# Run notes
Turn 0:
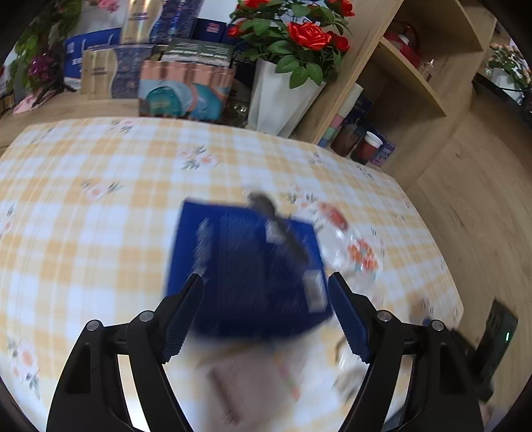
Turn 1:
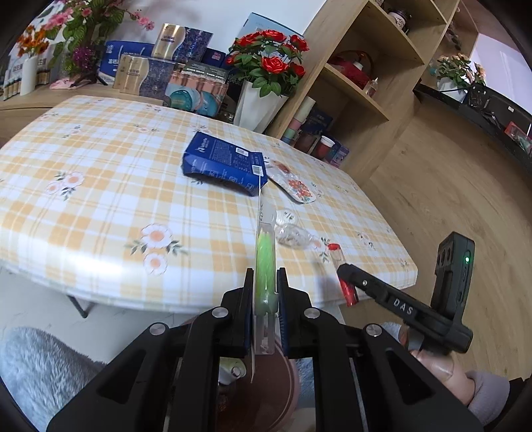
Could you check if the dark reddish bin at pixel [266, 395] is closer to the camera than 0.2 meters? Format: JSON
{"estimate": false}

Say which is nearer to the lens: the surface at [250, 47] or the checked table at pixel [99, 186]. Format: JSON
{"estimate": "checked table at pixel [99, 186]"}

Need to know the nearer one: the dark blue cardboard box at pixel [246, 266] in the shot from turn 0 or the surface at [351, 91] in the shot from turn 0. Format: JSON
{"estimate": "dark blue cardboard box at pixel [246, 266] in the shot from turn 0"}

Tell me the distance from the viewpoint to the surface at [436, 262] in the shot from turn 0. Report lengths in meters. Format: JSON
{"estimate_m": 0.417}

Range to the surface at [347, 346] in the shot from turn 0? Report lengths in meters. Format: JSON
{"estimate_m": 0.183}

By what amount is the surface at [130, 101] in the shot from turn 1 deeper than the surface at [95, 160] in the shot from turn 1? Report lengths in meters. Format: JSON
{"estimate_m": 0.211}

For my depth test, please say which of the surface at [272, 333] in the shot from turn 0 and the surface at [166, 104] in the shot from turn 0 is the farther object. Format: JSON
{"estimate": "surface at [166, 104] in the shot from turn 0"}

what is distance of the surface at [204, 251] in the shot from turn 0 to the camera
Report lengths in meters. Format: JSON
{"estimate_m": 0.167}

